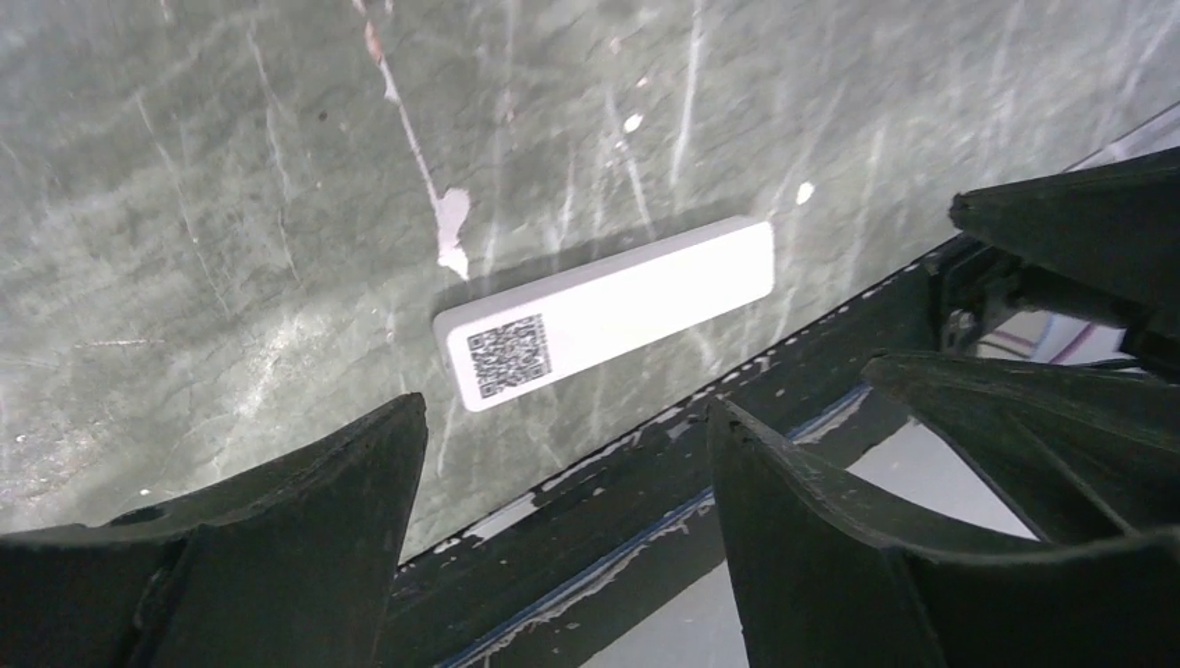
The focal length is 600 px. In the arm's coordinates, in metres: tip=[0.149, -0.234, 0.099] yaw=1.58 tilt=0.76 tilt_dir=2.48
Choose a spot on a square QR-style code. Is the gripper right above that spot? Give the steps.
Square QR-style code: at (509, 348)
Where the gripper would land: (466, 331)
Offset right in the picture ≈ 0.016 m
Offset up in the picture ≈ -0.008 m
Picture right, in the arm's axes = (cos(yaw), sin(yaw)) = (cos(1.58), sin(1.58)) = (-0.009, 1.000)
Picture up, in the arm's axes = (-sin(yaw), cos(yaw)) = (-1.000, -0.009)
Move = offset right * picture right + offset up * picture up = 0.016 * (-0.009, 1.000) + (-0.008) * (-1.000, -0.009) = (0.008, 0.016) m
Goal = tip + move = (0.149, -0.234) + (0.008, 0.016) = (0.157, -0.218) m
Length of the move = sqrt(0.008^2 + 0.016^2) = 0.018 m
Lined up (within 0.02 m)? 0.018 < 0.02, so yes
